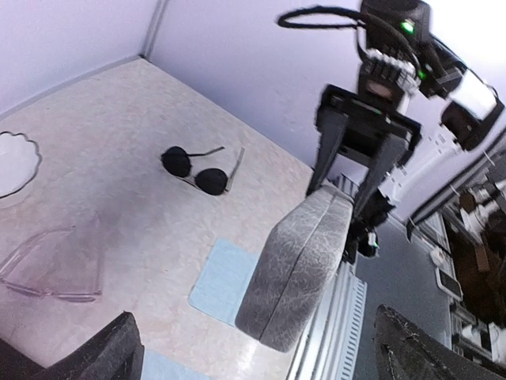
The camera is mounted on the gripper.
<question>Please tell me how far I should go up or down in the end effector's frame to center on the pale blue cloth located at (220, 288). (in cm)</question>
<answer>23.5 cm down</answer>
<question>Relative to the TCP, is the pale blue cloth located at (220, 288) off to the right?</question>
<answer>no</answer>
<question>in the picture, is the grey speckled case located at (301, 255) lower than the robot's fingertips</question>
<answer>no</answer>
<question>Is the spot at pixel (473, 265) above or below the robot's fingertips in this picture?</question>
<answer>above</answer>
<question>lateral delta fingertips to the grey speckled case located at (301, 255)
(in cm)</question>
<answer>1.9 cm right</answer>
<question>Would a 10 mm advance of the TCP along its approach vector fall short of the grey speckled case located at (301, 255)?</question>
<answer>yes</answer>
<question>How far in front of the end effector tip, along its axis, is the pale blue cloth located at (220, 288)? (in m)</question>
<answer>0.247 m</answer>
